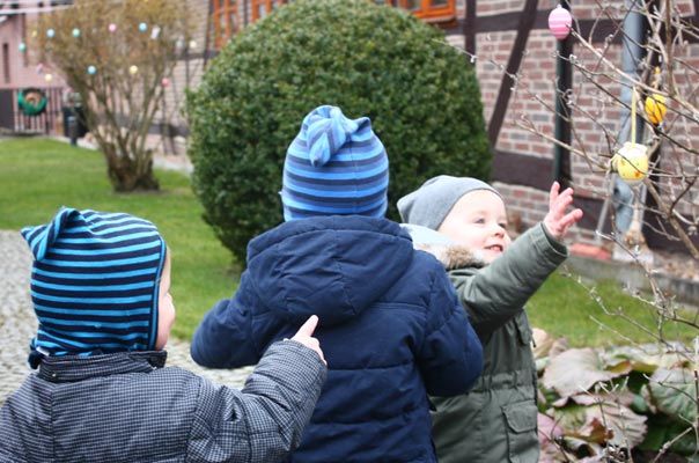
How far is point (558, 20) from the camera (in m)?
3.145
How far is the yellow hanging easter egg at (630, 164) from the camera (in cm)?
266.8
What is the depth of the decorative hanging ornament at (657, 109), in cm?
296.1
